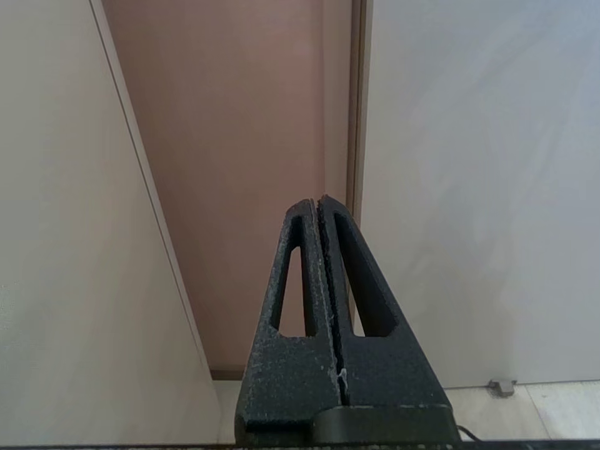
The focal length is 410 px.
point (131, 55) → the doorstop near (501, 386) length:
886 millimeters
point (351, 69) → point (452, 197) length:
216 millimeters
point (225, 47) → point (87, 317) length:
372 millimeters
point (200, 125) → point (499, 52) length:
394 millimeters
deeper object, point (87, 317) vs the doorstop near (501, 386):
the doorstop near (501, 386)
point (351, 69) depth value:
538 millimeters
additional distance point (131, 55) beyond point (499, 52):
81 millimeters
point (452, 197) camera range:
554 millimeters
